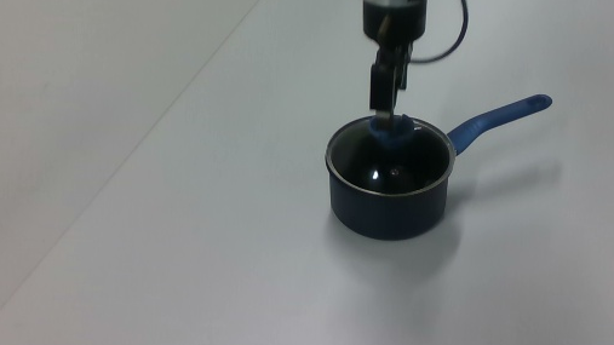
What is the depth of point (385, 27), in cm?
84.1
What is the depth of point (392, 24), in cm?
83.7
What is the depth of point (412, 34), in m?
0.848
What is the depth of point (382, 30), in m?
0.846
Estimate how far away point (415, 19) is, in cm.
84.0
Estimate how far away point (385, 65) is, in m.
0.842
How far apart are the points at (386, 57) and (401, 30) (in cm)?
3.9
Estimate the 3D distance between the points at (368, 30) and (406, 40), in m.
0.045
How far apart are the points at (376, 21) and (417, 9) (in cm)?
4.8
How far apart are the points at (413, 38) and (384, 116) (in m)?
0.103
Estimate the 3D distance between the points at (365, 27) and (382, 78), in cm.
6.7
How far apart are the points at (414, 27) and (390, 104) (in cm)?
9.3
